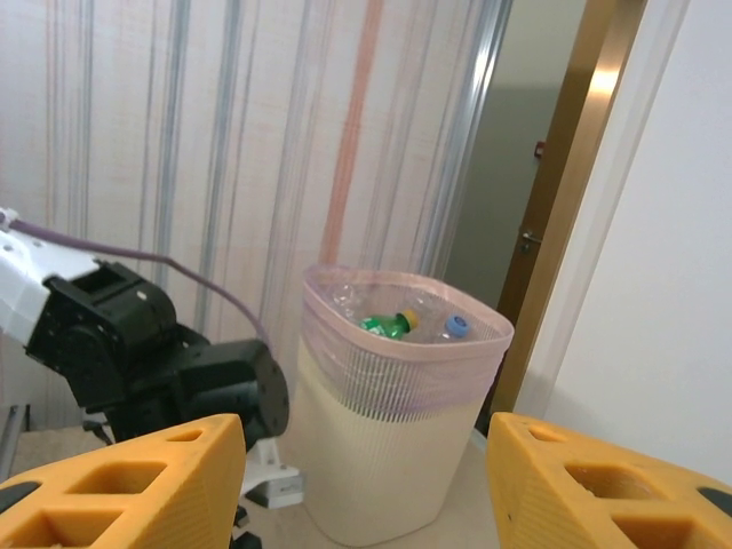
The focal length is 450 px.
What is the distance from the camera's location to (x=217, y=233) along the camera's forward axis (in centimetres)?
76.0

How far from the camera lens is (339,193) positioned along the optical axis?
84.0 cm

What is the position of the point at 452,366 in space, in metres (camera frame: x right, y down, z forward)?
(0.097, 0.103, 0.492)

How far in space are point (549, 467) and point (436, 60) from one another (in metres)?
0.888

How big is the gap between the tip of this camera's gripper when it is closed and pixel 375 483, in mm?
497

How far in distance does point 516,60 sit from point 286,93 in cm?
223.1

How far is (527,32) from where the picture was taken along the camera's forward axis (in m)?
2.458

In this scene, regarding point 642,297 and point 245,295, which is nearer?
point 642,297

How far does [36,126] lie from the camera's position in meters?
0.597

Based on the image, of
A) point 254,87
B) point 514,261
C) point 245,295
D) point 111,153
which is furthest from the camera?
point 514,261

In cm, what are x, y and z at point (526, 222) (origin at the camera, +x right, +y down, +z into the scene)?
(82.1, -24.8, 225.9)

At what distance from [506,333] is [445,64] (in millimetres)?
539

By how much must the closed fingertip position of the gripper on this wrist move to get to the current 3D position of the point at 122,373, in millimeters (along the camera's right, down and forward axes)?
(-154, 31, 192)

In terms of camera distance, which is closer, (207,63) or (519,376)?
(207,63)

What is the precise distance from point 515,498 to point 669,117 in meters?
0.770

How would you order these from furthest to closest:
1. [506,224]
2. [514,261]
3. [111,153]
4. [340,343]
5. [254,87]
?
[506,224] → [514,261] → [254,87] → [111,153] → [340,343]

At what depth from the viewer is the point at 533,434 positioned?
8.1 centimetres

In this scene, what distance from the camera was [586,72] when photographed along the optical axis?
79.31 inches

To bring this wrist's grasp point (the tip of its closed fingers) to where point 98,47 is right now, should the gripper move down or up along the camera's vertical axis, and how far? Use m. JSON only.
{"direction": "up", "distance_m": 0.334}

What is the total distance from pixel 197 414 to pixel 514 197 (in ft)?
7.970

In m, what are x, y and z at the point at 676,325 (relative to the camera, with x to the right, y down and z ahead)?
(0.450, 0.077, 0.642)

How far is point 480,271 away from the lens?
8.757ft

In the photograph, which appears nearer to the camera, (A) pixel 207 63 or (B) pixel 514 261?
(A) pixel 207 63

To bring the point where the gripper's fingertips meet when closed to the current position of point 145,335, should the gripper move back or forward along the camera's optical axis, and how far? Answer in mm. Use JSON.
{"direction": "forward", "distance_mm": 211}

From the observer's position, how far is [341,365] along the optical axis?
1.713ft

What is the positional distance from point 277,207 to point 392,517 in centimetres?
51.6

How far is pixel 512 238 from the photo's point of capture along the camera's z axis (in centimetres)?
247.2
